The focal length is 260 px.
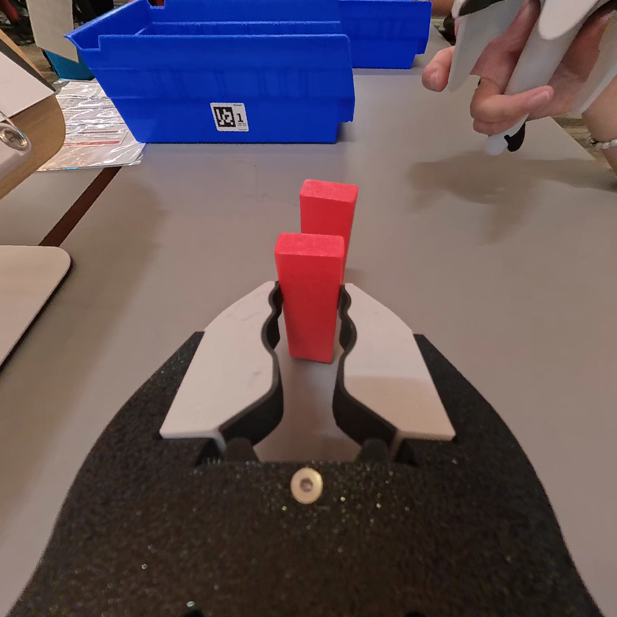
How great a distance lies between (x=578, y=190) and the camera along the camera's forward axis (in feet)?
0.936

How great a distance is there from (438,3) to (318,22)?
0.485m

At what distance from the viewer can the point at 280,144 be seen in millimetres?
345

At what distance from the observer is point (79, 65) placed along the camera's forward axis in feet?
7.667

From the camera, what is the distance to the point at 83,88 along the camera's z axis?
44.1cm

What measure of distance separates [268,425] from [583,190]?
41.3 centimetres

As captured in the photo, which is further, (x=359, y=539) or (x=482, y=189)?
(x=482, y=189)

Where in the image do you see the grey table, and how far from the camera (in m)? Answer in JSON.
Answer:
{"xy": [467, 300], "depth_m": 0.206}

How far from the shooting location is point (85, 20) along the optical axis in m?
2.110

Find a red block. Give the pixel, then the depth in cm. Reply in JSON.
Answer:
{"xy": [310, 297], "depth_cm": 12.6}

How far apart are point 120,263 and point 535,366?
33.5 cm

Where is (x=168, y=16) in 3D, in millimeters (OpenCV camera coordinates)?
(-204, -427, 378)

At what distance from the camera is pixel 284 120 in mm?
319

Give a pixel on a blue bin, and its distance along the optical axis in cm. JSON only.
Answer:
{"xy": [217, 86], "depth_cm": 28.7}

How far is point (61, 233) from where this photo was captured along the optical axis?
0.825ft

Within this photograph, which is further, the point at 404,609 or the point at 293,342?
the point at 293,342

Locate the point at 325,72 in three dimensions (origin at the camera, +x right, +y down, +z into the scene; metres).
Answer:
(0.018, -0.250, 0.275)

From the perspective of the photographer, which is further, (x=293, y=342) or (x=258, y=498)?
(x=293, y=342)

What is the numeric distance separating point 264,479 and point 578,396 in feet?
0.711

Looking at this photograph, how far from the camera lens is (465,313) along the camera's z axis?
0.657 ft
